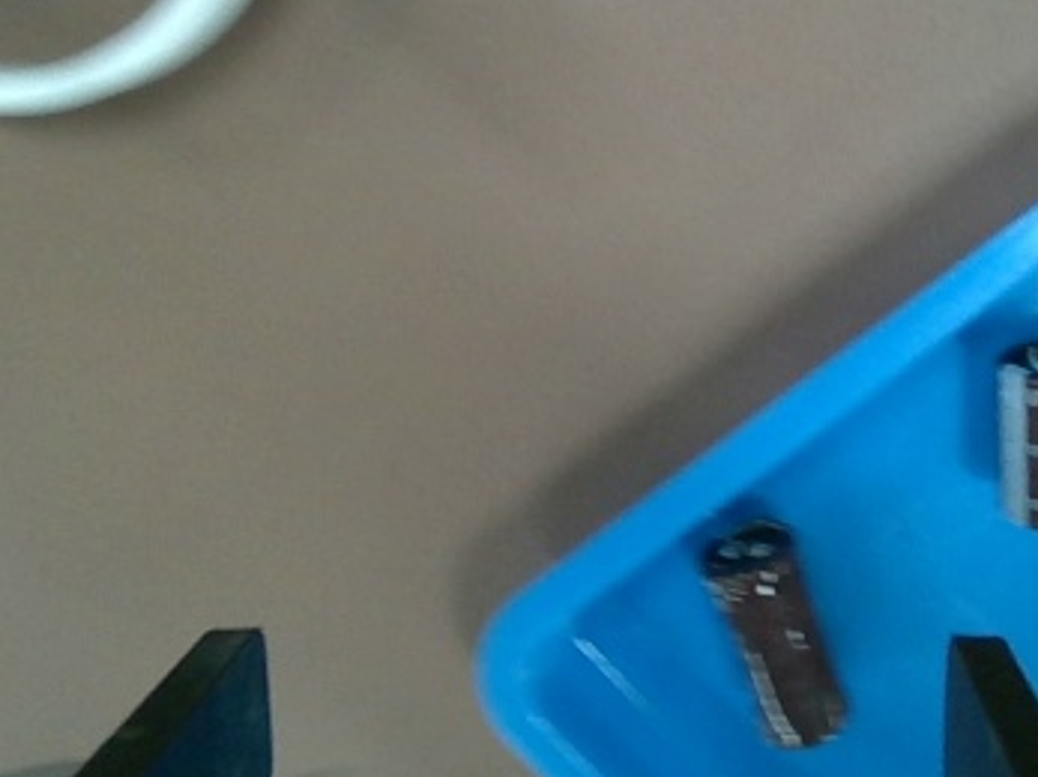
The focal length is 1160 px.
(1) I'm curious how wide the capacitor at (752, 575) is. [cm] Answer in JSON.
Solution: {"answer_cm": 2}
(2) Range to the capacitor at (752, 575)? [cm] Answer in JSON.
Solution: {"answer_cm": 32}
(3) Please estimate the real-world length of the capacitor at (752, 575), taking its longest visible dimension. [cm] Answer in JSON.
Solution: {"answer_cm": 7}
